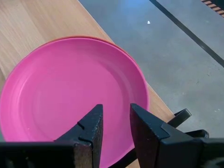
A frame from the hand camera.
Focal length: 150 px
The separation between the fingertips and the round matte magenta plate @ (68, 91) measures 13.4 centimeters.
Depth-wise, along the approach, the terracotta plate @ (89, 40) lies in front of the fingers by 16.0 centimeters.
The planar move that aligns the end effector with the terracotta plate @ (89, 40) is 3.1 centimeters to the left and 3.6 centimeters up.
